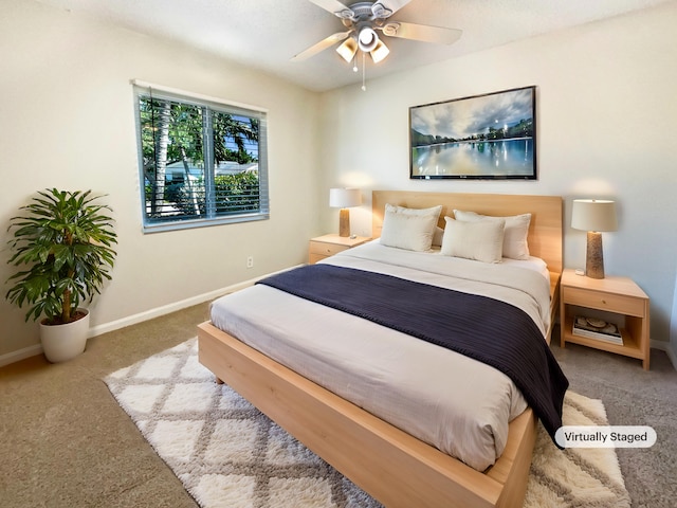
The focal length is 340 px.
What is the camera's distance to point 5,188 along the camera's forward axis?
7.55ft

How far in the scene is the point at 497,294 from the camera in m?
2.02

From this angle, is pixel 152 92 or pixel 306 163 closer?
pixel 152 92

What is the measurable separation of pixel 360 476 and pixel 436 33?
250 centimetres

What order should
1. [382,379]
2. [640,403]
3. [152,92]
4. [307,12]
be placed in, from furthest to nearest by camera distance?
1. [152,92]
2. [307,12]
3. [640,403]
4. [382,379]

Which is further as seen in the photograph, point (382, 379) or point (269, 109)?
point (269, 109)

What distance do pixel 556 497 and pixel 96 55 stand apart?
12.8ft

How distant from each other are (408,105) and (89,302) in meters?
3.50

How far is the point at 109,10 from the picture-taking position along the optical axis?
247 centimetres

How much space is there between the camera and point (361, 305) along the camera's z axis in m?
1.86

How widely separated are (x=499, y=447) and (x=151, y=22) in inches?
137

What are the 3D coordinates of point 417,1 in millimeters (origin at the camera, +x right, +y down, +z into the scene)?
(513, -1641, 2230)

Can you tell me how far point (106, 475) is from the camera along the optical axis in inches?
59.4

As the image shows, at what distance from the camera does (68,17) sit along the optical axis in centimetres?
247

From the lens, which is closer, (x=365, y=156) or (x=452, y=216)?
(x=452, y=216)

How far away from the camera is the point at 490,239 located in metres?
2.76

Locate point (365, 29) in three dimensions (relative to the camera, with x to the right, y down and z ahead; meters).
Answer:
(0.18, -1.49, 2.27)

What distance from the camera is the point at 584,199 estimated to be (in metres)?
2.77

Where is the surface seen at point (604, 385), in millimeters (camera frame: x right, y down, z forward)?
(1640, 812, 2113)

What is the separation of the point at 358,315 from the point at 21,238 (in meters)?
2.42

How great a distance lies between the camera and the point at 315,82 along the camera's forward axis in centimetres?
407

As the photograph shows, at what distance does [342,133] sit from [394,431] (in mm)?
3757

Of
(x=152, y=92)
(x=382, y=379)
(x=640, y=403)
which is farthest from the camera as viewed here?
(x=152, y=92)
